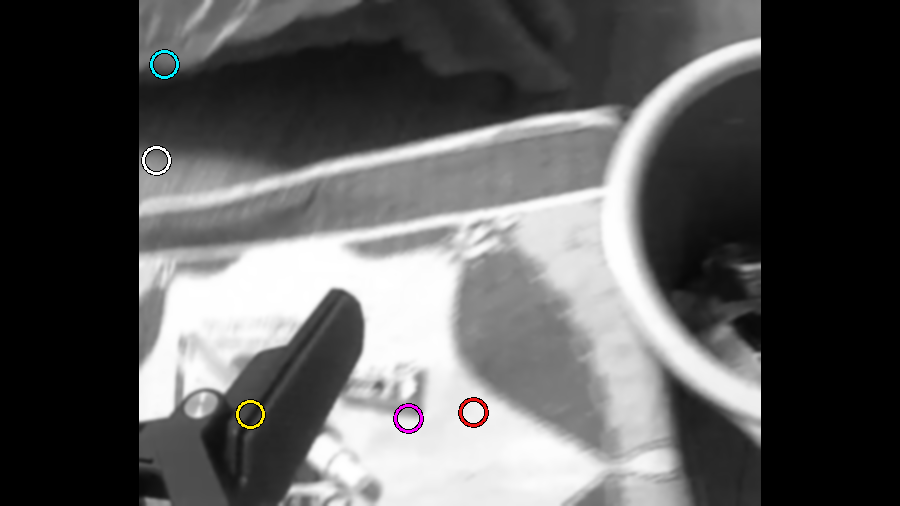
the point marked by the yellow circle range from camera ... 8 cm
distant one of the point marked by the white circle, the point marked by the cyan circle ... the point marked by the white circle
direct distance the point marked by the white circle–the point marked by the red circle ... 99 cm
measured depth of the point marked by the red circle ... 28 cm
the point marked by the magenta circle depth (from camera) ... 30 cm
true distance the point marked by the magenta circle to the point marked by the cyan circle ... 78 cm
